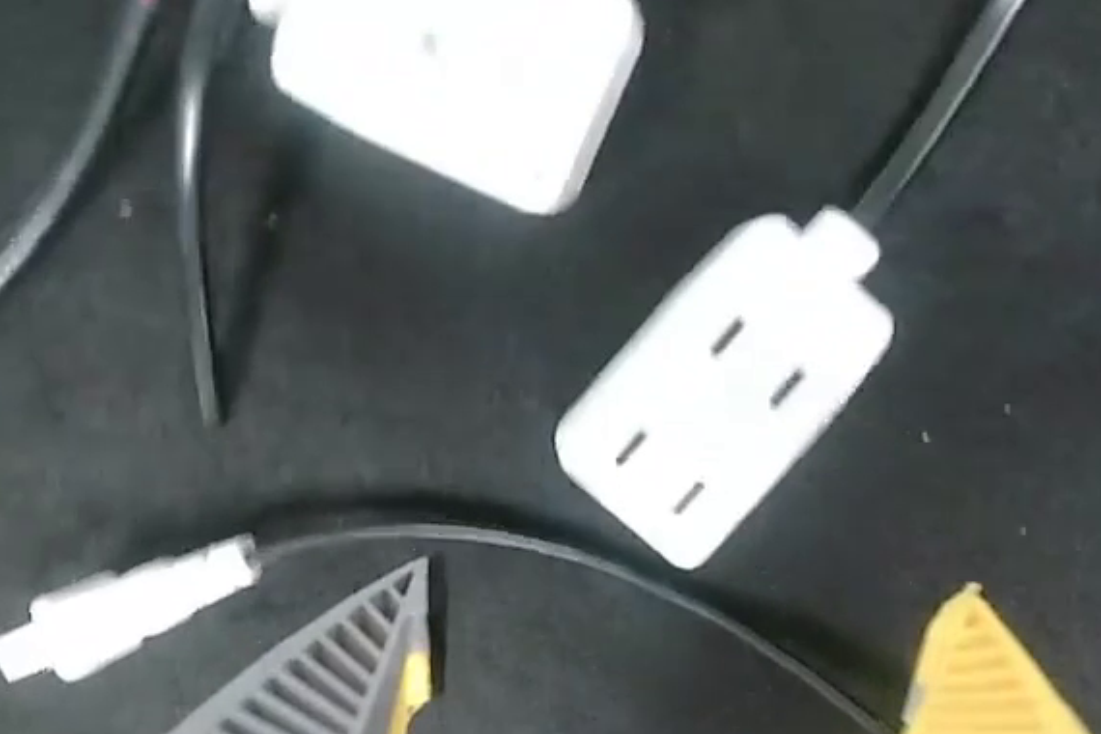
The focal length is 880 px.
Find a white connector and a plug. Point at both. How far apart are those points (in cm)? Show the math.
White connector: pixel (754, 352), depth ≈ 13.8 cm
Plug: pixel (493, 91), depth ≈ 12.6 cm
Difference across the image ≈ 5.5 cm
Depth difference = 13.8 − 12.6 = 1.2 cm
Total distance = √(difference across the image² + depth difference²) = √(5.5² + 1.2²) = 5.6 cm
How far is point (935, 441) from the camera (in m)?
0.151
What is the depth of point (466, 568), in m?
0.171
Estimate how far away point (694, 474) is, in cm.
14.2
